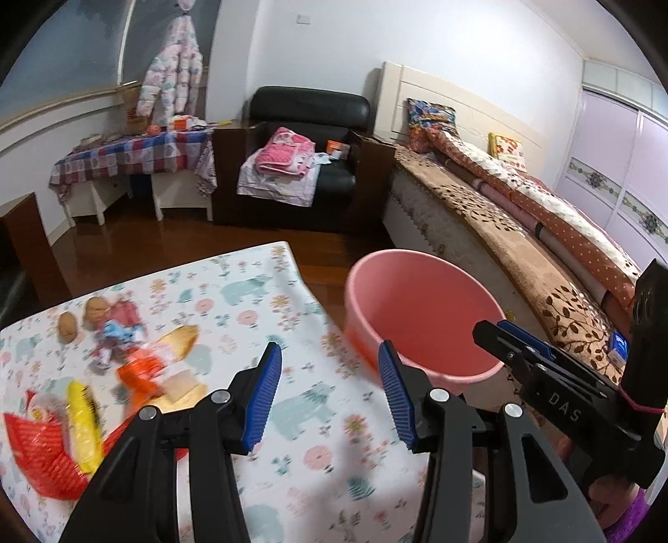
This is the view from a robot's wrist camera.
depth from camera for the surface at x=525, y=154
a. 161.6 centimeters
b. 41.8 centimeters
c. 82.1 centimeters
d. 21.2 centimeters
a
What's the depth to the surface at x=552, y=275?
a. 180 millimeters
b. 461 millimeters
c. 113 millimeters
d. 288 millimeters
b
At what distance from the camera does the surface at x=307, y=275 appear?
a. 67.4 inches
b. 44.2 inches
b
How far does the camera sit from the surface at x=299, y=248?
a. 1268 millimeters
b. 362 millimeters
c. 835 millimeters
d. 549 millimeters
a
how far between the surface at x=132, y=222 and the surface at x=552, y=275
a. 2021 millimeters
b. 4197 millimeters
a
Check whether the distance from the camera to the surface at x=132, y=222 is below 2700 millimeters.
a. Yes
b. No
a
